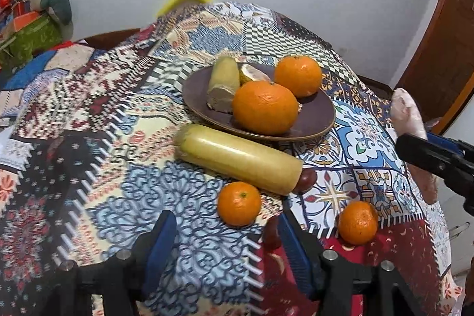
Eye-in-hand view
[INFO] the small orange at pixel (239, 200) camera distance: 0.145 m
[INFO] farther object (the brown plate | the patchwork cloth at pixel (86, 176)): The brown plate
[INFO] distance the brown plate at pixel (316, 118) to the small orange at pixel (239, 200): 0.155 m
